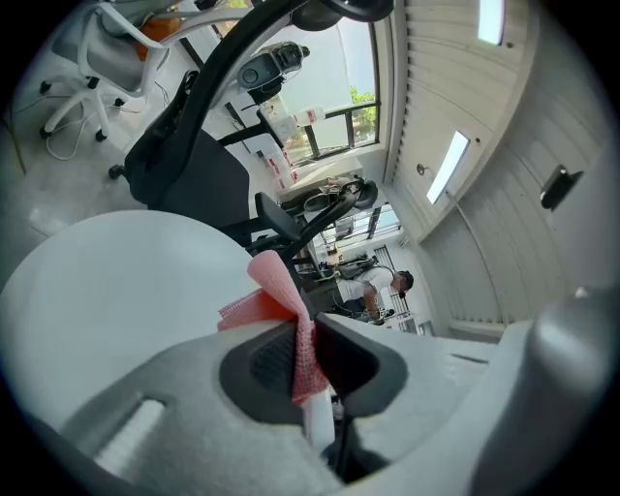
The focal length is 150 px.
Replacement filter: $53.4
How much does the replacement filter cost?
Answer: $53.4
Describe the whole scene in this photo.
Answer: A gripper in the foreground holds a piece of pink cloth beside a white table. Behind it is a bright room with black office chairs, windows and ceiling lights. A person in a white top and a dark cap is in the background, and the view is tilted sideways.
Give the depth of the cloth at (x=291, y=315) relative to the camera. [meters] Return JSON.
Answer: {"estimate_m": 0.10}
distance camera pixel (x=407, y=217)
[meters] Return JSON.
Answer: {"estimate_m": 3.01}
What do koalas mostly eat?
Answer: Koalas mostly eat eucalyptus leaves.
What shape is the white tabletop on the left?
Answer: Round
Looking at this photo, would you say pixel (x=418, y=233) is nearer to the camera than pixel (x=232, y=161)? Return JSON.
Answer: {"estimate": false}
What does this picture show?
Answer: It shows a gripper holding a pink cloth in a bright office-like room with chairs and a person in the background.
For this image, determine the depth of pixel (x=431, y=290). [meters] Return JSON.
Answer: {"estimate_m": 2.38}
